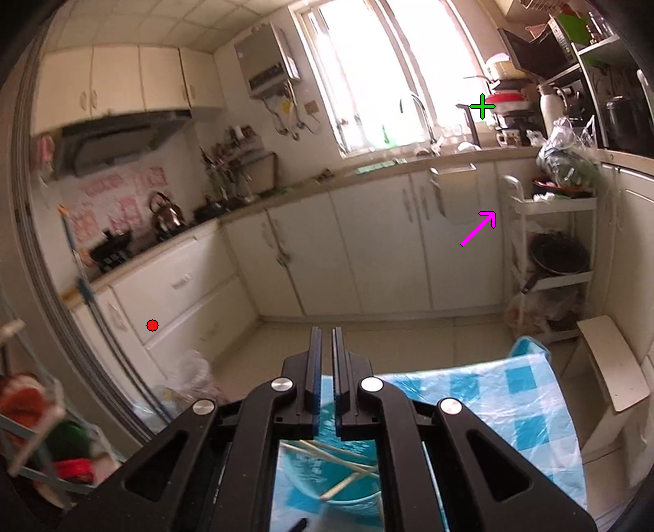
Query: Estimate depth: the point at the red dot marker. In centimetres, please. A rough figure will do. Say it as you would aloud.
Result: Ninety-eight centimetres
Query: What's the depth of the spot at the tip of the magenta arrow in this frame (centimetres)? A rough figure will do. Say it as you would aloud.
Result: Ninety centimetres
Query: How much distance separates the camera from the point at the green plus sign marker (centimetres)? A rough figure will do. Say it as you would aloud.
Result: One hundred seven centimetres
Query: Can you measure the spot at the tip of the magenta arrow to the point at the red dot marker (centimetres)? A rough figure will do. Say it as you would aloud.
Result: One hundred sixty-five centimetres
